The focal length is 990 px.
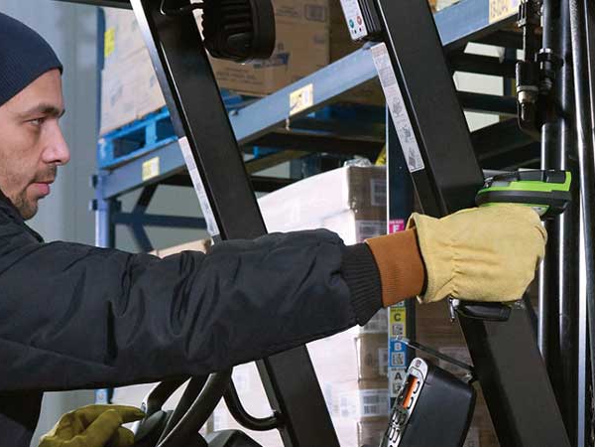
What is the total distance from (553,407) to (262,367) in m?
0.76

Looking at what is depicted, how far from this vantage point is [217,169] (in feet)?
6.74

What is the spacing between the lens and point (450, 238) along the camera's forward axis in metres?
1.44

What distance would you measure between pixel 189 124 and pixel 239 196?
19 cm

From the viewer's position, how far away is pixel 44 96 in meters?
1.79

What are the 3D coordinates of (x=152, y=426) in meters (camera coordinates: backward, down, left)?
(-2.23, 0.46, 0.33)

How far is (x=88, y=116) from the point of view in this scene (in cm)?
877

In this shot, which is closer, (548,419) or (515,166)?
(548,419)

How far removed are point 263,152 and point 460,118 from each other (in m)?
4.30

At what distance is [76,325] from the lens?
1.39 metres

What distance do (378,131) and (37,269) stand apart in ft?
11.7

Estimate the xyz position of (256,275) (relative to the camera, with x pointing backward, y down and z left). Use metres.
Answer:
(-1.42, 0.07, 0.06)

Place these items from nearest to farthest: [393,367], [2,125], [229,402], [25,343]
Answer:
[25,343] → [2,125] → [229,402] → [393,367]

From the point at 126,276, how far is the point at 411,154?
0.50 metres

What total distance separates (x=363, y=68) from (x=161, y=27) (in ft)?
5.10

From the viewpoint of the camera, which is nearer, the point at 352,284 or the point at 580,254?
the point at 352,284

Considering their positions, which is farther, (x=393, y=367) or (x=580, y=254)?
(x=393, y=367)

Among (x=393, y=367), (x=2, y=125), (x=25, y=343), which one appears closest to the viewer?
(x=25, y=343)

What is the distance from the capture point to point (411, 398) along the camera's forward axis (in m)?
1.61

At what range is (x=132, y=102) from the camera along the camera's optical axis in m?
5.36

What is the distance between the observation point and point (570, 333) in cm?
198

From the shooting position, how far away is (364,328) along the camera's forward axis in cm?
313

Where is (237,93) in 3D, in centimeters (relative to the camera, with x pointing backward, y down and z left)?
(-449, -59, 27)
